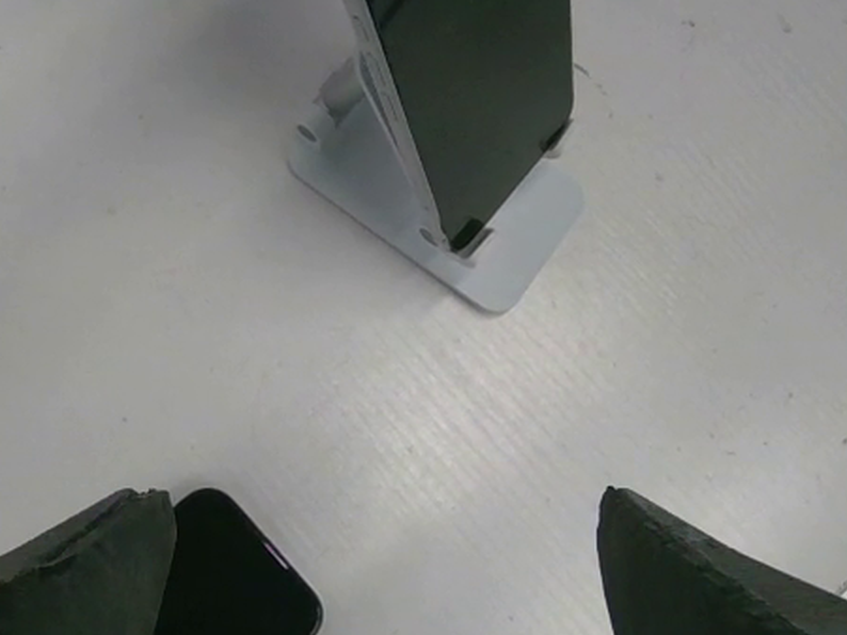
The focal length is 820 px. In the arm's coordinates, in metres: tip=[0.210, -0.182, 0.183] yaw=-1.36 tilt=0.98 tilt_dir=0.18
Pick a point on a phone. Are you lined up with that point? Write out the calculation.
Phone: pixel (465, 66)
Spot straight below the gripper: (364, 486)
Gap right in the picture ≈ 0.024 m
Gap up in the picture ≈ 0.112 m
Picture right, in the arm's axes = (cos(yaw), sin(yaw)) = (cos(-1.36), sin(-1.36)) = (0.209, -0.978)
Picture up, in the arm's axes = (-sin(yaw), cos(yaw)) = (0.978, 0.209)
Move = gap right * picture right + gap up * picture up = 0.024 * (0.209, -0.978) + 0.112 * (0.978, 0.209) = (0.115, 0.000) m
Target = tip + move = (0.210, -0.182) + (0.115, 0.000) = (0.325, -0.182) m
Distance to move = sqrt(0.115^2 + 0.000^2) = 0.115 m
Lined up (within 0.02 m)? 0.115 >= 0.02, so no
